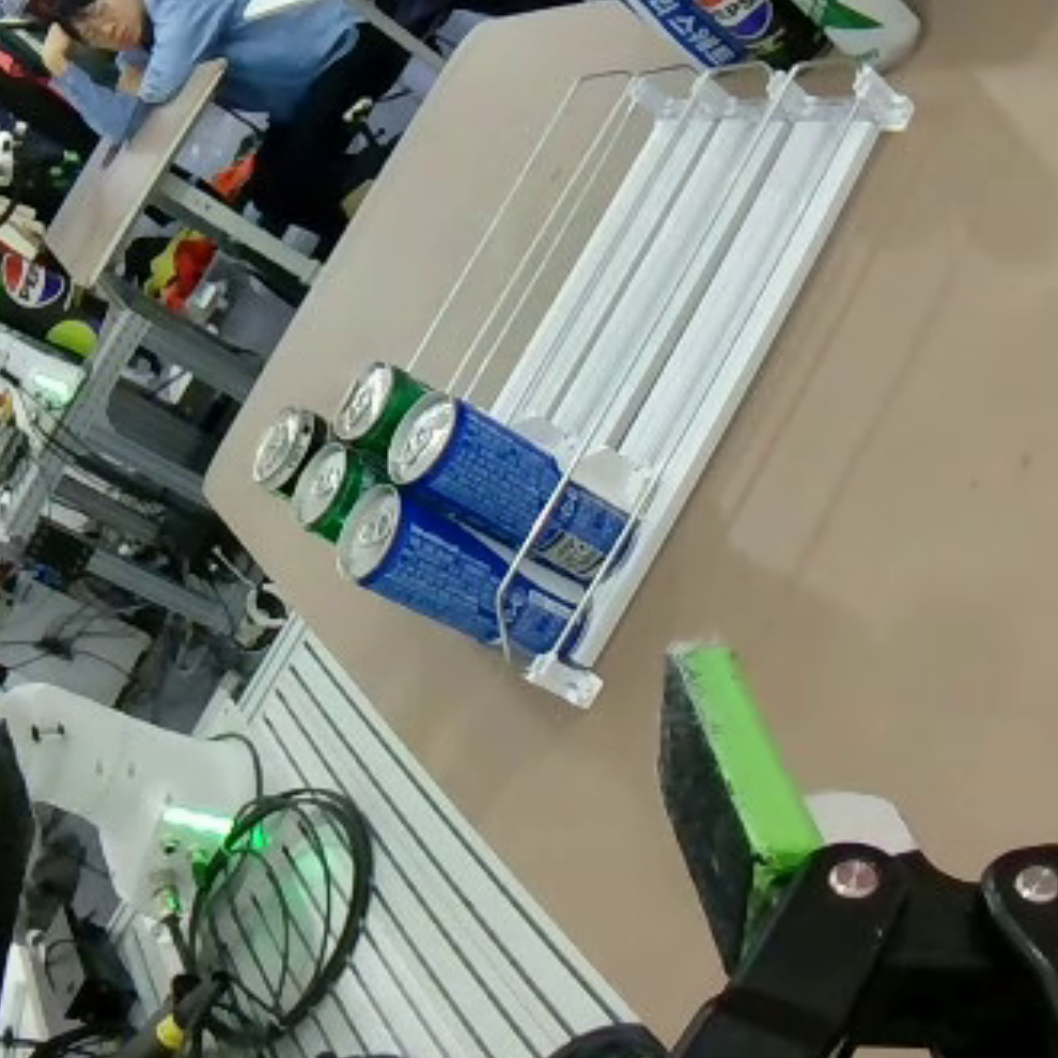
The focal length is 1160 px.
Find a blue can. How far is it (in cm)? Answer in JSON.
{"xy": [418, 559], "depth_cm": 56.1}
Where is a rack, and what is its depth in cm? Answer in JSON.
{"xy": [649, 344], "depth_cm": 69.8}
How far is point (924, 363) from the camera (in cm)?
52.0
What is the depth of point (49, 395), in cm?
270.3
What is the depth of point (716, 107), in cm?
75.1
